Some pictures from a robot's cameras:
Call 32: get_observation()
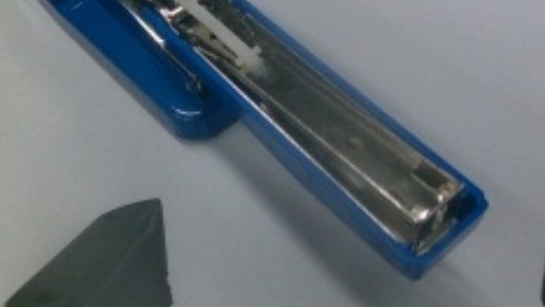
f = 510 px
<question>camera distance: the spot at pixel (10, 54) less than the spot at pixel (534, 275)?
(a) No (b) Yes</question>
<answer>a</answer>
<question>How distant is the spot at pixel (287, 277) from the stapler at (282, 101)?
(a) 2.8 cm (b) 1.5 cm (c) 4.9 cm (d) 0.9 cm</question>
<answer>c</answer>
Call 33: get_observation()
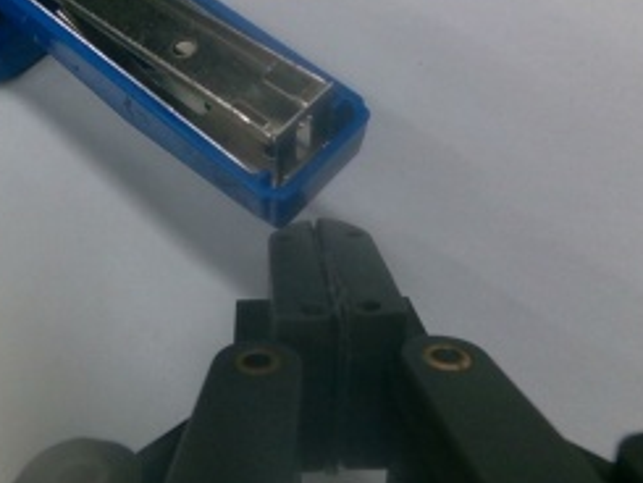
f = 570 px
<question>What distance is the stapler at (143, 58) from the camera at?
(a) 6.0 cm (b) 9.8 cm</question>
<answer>b</answer>
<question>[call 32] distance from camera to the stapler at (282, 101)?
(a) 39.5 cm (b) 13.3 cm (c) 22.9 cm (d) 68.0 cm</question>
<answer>b</answer>
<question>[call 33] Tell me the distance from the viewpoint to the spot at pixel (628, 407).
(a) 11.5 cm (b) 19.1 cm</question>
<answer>a</answer>
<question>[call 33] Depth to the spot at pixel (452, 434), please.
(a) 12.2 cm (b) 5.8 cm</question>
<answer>b</answer>
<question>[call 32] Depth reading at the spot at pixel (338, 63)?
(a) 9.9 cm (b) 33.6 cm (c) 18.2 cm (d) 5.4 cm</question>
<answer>c</answer>
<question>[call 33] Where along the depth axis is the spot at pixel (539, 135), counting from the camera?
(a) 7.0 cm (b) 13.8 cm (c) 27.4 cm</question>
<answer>b</answer>
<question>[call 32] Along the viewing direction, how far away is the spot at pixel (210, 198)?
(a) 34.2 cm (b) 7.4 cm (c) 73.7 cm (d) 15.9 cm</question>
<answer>d</answer>
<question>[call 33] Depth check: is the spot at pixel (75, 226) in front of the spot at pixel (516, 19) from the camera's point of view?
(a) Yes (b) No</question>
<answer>a</answer>
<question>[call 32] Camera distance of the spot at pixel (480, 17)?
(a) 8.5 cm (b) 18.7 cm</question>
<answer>b</answer>
